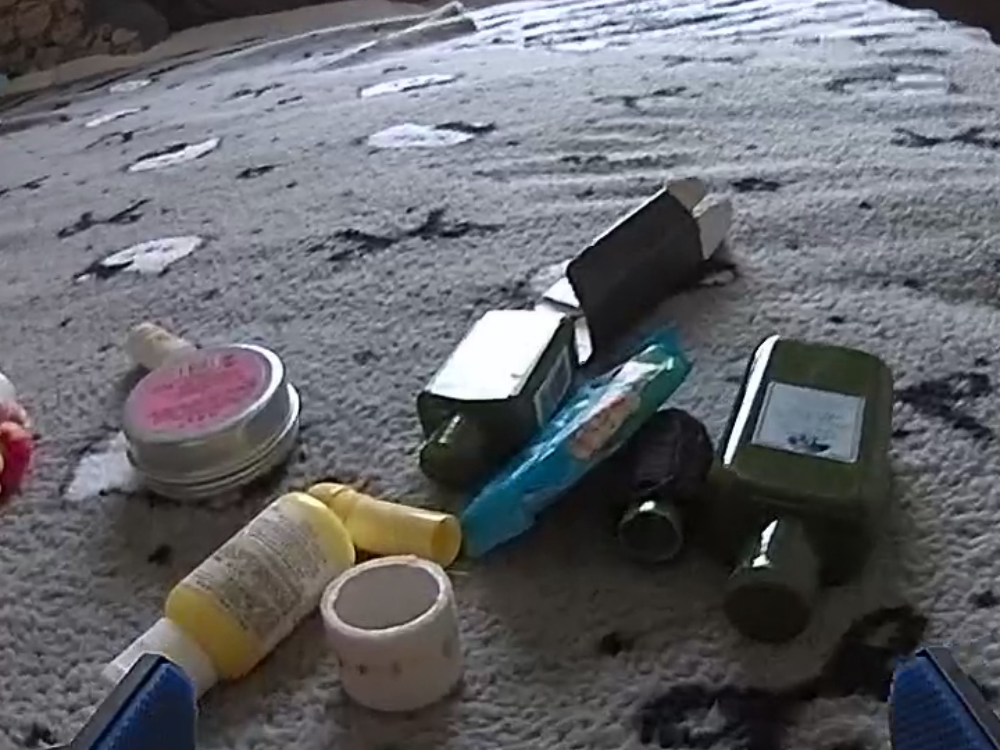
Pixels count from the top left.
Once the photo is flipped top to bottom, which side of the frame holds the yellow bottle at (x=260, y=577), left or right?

Left.

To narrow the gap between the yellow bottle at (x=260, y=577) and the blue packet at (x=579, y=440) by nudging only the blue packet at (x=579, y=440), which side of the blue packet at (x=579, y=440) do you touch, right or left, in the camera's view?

Right.

